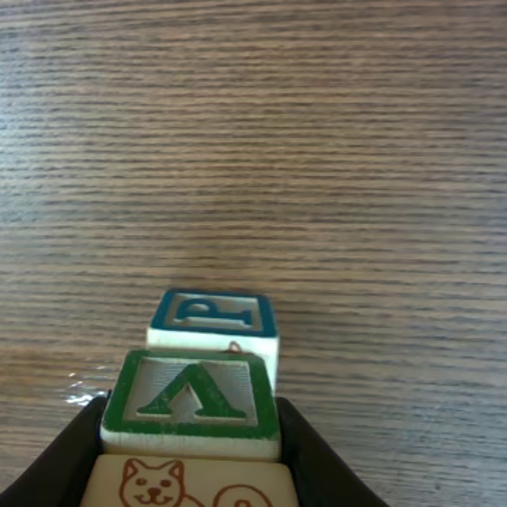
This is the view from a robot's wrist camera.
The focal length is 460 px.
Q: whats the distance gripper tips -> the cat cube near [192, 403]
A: 13 mm in a straight line.
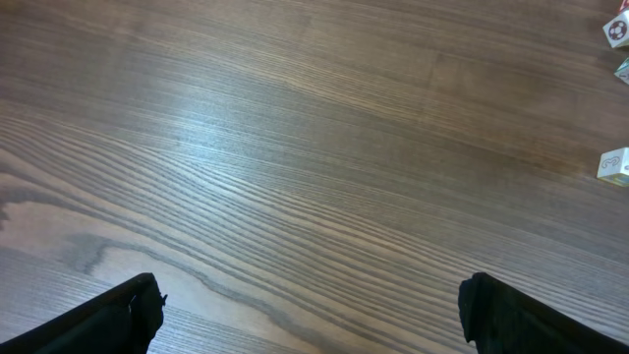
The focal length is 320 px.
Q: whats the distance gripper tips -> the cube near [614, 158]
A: 417 mm in a straight line.
